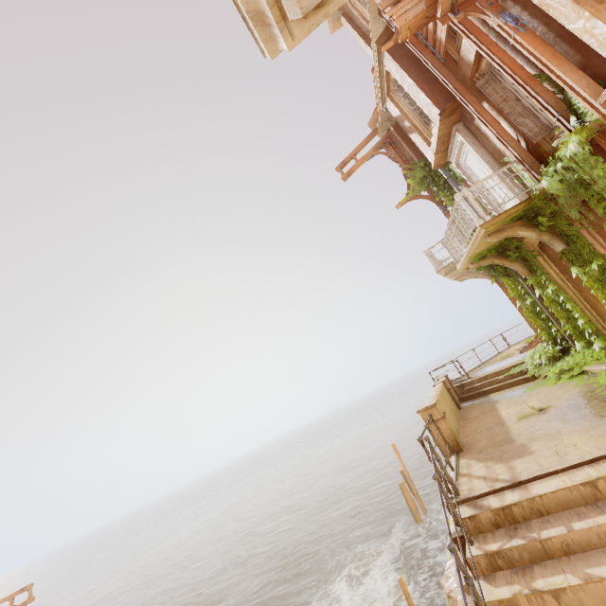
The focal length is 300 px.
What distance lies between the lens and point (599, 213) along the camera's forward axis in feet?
22.4

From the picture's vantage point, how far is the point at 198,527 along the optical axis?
229 ft

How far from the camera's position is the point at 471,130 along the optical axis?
955 cm

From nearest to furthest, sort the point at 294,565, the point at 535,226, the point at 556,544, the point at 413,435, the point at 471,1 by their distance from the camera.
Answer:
the point at 556,544 → the point at 471,1 → the point at 535,226 → the point at 294,565 → the point at 413,435

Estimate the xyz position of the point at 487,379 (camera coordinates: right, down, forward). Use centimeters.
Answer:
(774, 321, 1274)

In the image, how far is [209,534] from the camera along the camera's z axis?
187 ft

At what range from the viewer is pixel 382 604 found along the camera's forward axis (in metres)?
15.5

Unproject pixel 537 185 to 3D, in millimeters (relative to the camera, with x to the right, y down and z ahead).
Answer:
(6021, -3029, 7785)

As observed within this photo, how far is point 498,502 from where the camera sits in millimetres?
4520

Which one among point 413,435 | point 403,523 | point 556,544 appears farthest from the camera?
point 413,435

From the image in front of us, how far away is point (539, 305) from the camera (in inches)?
420

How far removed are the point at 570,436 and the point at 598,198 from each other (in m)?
4.69

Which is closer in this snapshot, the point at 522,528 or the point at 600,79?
the point at 522,528

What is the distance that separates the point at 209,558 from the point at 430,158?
53922 millimetres

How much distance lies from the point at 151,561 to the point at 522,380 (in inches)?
3041

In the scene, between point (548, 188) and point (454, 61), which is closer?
point (548, 188)

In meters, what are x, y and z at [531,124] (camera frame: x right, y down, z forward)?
(5.66, -4.42, 7.50)

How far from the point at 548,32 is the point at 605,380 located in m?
7.50

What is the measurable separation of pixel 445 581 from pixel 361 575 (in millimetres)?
8751

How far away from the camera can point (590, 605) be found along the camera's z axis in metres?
3.19

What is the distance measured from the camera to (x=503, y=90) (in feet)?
25.7

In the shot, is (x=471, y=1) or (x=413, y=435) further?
(x=413, y=435)

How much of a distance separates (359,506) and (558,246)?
35.1 meters
